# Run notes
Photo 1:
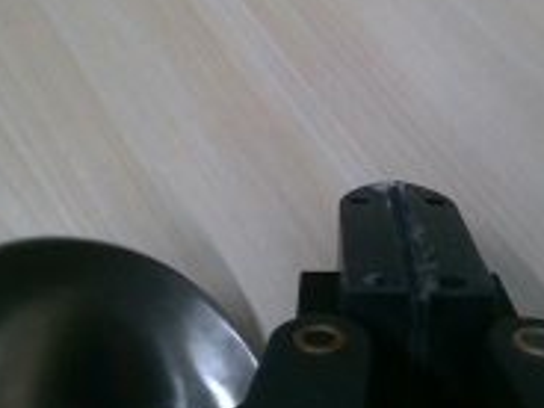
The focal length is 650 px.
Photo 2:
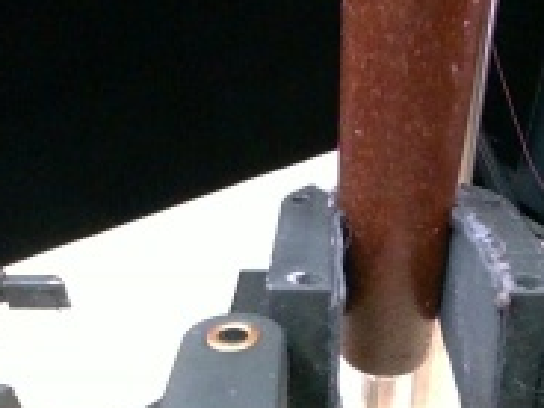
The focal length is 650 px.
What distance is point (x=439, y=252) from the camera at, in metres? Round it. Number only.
0.09

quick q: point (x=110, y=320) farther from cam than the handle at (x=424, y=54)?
Yes.

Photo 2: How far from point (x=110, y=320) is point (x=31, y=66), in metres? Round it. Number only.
0.64

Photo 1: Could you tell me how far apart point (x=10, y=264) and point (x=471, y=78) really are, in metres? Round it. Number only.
0.10

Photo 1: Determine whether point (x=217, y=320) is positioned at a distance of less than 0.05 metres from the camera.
No.

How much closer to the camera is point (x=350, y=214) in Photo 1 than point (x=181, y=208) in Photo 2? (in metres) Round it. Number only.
0.55

